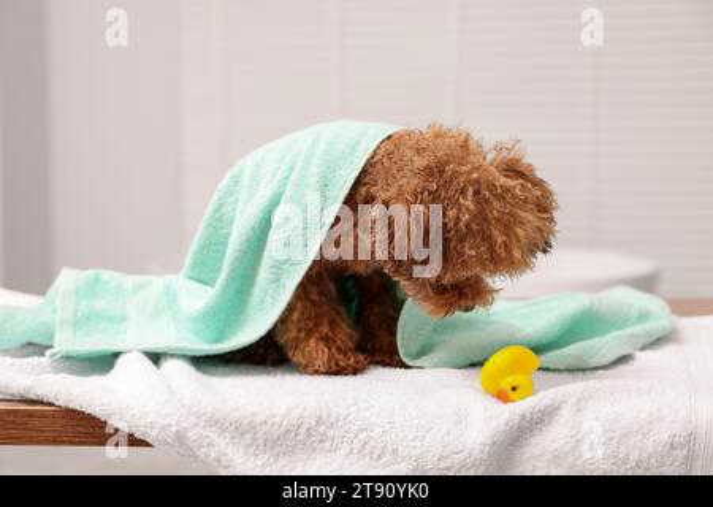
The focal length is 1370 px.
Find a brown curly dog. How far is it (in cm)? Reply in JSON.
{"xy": [468, 246], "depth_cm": 129.1}
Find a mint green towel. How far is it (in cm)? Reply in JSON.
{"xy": [537, 328], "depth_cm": 148.2}
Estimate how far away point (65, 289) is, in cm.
152.8
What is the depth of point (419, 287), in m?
1.317
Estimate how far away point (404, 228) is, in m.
1.279
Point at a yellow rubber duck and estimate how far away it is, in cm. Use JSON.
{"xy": [510, 373], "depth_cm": 135.3}
